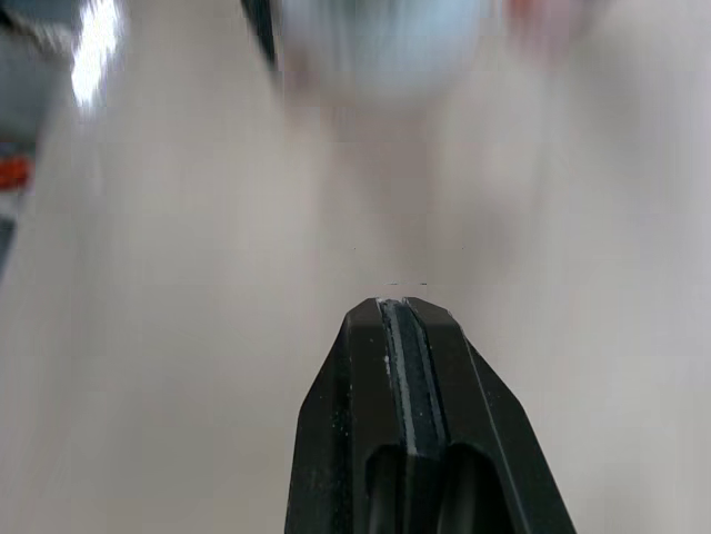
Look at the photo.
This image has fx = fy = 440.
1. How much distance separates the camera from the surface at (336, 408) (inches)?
2.5 in
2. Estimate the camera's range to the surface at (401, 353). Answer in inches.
2.7 in
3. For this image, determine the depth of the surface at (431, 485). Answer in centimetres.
6.0 cm
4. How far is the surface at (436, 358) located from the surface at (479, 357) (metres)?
0.008 m
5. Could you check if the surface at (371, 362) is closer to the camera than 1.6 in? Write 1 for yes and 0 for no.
0
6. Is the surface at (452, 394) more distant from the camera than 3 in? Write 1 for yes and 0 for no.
0
